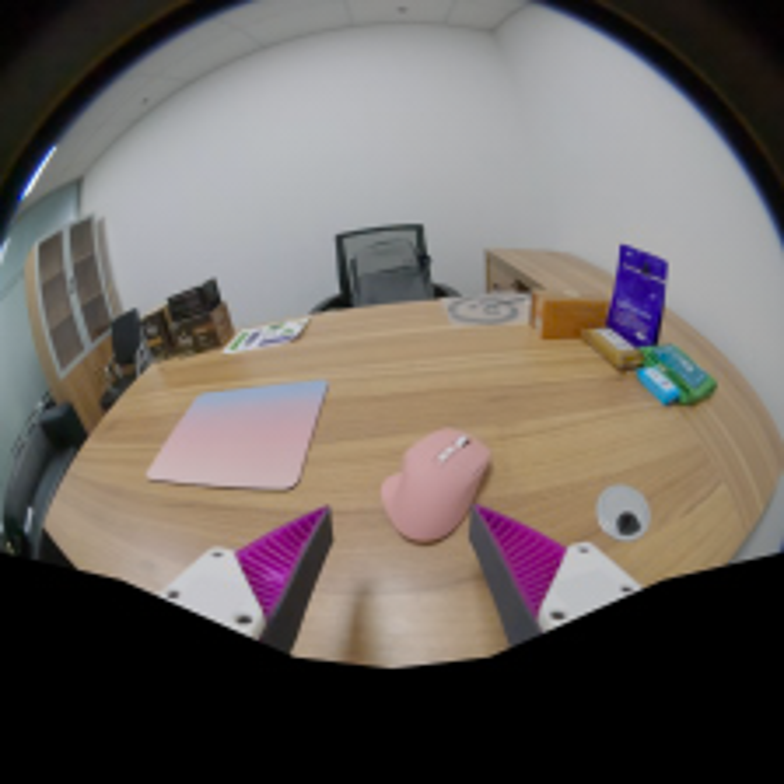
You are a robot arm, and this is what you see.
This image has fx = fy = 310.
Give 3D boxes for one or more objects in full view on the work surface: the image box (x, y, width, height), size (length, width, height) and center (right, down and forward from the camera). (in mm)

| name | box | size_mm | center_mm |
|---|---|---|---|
| pink computer mouse | [382, 427, 108, 115] | [108, 72, 39] | [41, 82, 263] |

